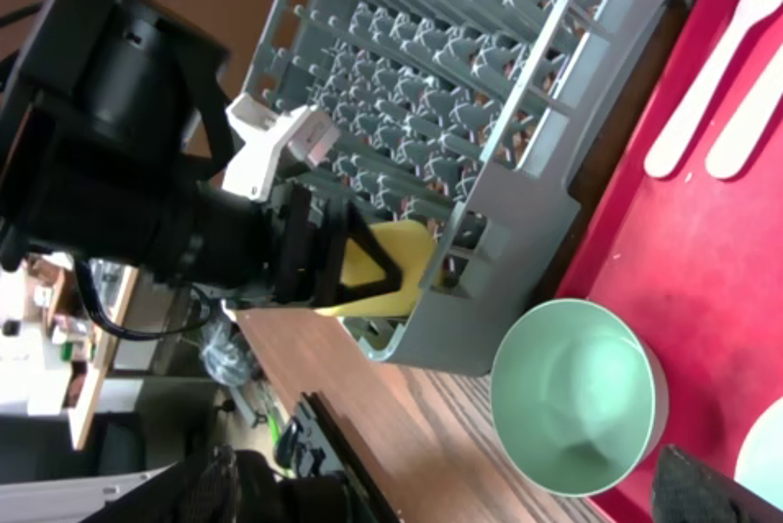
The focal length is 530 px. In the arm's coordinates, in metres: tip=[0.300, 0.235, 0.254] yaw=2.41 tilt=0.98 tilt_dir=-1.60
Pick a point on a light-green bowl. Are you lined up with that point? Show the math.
Light-green bowl: at (577, 372)
Going straight down, the gripper lands at: (768, 437)
Gap right in the picture ≈ -0.125 m
Gap up in the picture ≈ 0.037 m
Picture right, in the arm's axes = (cos(yaw), sin(yaw)) = (cos(2.41), sin(2.41)) = (-0.744, 0.668)
Picture up, in the arm's axes = (-sin(yaw), cos(yaw)) = (-0.668, -0.744)
Move = gap right * picture right + gap up * picture up = -0.125 * (-0.744, 0.668) + 0.037 * (-0.668, -0.744) = (0.068, -0.111) m
New position = tip + move = (0.300, 0.235) + (0.068, -0.111) = (0.368, 0.124) m
Length of the move = sqrt(0.068^2 + (-0.111)^2) = 0.130 m
Lined up (within 0.02 m)? 0.130 >= 0.02, so no
